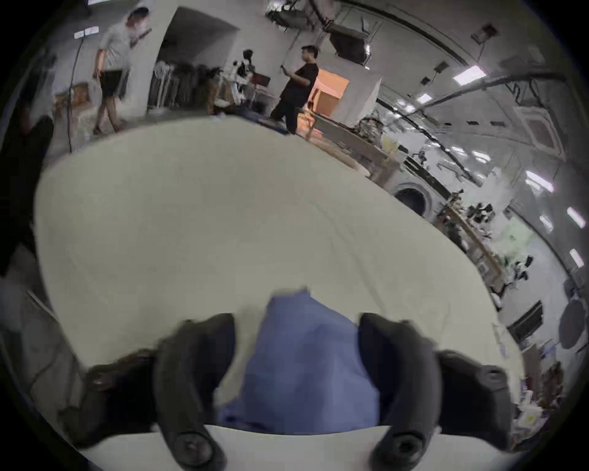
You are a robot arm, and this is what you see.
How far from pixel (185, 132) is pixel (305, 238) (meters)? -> about 0.51 m
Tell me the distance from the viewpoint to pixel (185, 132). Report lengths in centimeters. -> about 42 cm
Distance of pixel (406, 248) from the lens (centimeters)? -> about 48 cm
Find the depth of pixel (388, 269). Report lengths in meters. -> about 0.36 m
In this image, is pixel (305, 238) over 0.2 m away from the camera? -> yes
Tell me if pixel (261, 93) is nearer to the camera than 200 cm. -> no
